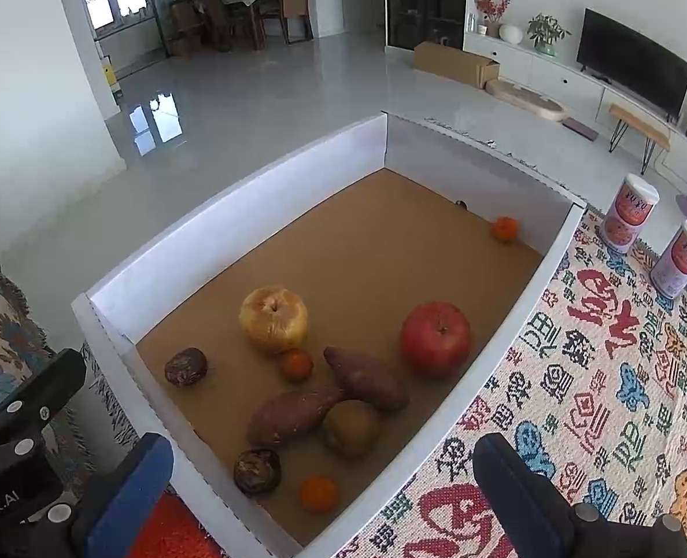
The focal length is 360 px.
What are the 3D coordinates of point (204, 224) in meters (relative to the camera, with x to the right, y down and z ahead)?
(-0.141, -0.059, 0.345)

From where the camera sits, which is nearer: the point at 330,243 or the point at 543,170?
the point at 330,243

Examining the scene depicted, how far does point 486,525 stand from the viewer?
8.95 inches

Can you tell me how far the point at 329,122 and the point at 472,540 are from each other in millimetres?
1917

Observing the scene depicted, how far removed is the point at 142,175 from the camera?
5.196 feet

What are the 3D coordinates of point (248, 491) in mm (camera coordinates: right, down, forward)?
(-74, 165, 236)

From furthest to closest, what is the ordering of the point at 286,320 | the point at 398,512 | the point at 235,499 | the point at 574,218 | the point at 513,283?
the point at 513,283 → the point at 574,218 → the point at 286,320 → the point at 398,512 → the point at 235,499

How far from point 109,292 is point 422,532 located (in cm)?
35.4

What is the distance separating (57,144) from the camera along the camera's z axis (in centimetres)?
124.0

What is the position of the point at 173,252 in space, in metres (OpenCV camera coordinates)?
(-0.170, -0.031, 0.331)

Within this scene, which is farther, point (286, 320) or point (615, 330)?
point (615, 330)

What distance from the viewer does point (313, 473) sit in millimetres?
258

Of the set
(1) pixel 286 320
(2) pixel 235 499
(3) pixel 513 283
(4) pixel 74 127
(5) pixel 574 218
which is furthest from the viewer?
(4) pixel 74 127

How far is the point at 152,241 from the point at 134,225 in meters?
1.230

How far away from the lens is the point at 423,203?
1.586ft

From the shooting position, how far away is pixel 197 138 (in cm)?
179.2

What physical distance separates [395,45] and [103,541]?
140.82 inches

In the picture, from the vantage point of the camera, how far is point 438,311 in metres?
0.302

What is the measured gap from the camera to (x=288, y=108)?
77.51 inches

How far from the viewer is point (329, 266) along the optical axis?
409mm

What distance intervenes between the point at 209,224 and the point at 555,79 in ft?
9.118

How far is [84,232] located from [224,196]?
1449mm

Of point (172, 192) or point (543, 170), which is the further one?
point (543, 170)
